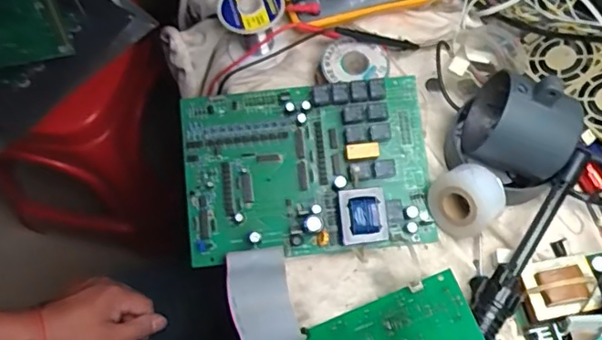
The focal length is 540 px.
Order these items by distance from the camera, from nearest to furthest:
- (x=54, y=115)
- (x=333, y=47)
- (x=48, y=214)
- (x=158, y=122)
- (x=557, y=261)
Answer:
(x=557, y=261)
(x=333, y=47)
(x=54, y=115)
(x=158, y=122)
(x=48, y=214)

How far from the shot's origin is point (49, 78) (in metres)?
0.718

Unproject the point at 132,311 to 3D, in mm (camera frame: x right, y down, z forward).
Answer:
(-179, 150, 576)

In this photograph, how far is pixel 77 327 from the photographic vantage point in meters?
0.544

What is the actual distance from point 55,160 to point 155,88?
190mm

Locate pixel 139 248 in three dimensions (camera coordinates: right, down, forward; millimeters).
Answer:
(-320, 154, 1069)

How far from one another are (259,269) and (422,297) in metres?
0.139

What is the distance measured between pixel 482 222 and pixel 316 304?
0.530ft

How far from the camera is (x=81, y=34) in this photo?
740 mm

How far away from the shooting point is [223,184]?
502mm

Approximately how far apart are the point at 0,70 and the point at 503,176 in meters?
0.607

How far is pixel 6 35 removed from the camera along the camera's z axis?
2.184 ft

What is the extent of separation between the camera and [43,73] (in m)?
0.712

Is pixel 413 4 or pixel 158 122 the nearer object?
pixel 413 4

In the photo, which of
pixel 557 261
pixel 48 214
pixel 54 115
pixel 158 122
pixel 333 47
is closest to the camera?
pixel 557 261

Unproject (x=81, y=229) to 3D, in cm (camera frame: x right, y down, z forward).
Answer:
(-43.7, 11.9, 107.7)

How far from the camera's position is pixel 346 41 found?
54.3 centimetres

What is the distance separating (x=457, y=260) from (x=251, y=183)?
202 mm

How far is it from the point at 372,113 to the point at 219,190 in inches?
6.26

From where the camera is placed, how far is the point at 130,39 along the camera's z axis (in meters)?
0.772

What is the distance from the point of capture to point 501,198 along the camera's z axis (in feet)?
1.571

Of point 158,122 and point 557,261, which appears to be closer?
point 557,261

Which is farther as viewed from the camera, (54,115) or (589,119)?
(54,115)
